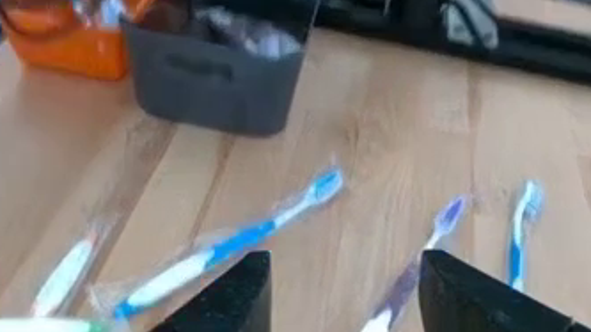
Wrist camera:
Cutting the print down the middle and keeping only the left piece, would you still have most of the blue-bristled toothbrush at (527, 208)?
No.
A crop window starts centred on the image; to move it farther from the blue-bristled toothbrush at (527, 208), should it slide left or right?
Left.
